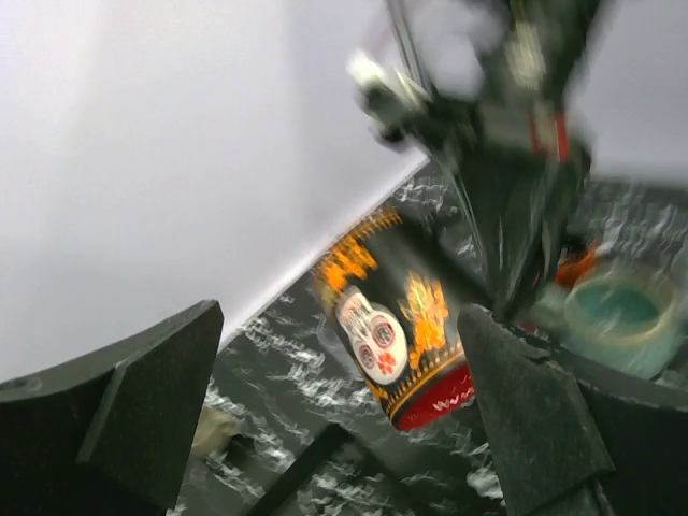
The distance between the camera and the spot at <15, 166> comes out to twenty-two inches.
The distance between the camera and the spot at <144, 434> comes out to four inches.
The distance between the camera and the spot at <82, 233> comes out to twenty-five inches.
